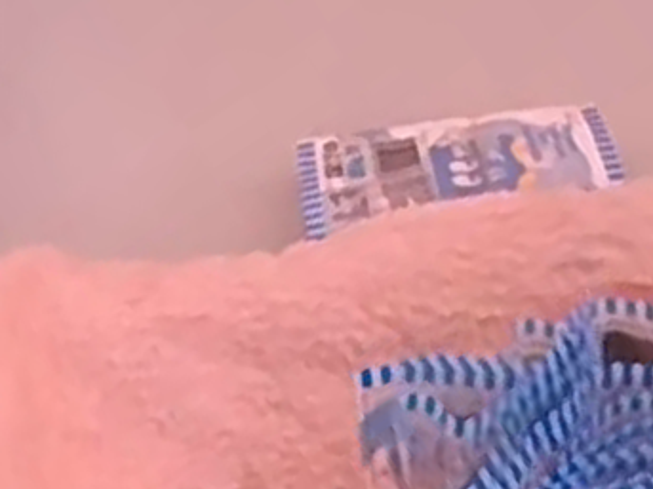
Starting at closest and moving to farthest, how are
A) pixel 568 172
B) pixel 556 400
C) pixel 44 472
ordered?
pixel 556 400
pixel 44 472
pixel 568 172

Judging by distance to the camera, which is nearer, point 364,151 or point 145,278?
point 145,278

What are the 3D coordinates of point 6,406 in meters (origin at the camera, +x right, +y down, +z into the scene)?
(-0.090, 0.046, 0.391)

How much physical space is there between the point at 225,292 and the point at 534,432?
0.13 m

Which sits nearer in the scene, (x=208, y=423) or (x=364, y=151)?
(x=208, y=423)

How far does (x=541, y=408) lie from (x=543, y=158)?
16.9cm

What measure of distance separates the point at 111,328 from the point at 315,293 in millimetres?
59

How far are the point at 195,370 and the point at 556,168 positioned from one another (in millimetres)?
139

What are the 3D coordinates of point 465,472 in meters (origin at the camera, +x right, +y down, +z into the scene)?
(0.029, 0.048, 0.295)

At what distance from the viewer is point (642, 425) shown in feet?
0.99

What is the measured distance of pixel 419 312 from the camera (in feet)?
1.32

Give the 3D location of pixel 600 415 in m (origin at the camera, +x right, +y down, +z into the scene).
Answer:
(0.059, 0.037, 0.303)

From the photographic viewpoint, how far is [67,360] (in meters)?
0.40

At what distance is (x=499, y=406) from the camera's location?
11.84 inches

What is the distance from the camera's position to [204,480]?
1.290 feet

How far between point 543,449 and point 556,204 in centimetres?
13.5

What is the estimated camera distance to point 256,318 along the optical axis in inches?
15.56

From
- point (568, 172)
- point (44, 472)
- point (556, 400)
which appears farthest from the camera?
point (568, 172)

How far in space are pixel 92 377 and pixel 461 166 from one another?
0.14m

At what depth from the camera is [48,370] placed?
15.59 inches

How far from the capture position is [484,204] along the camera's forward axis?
0.42 m

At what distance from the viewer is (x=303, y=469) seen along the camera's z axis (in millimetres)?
395

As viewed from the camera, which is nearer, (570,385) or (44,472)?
(570,385)
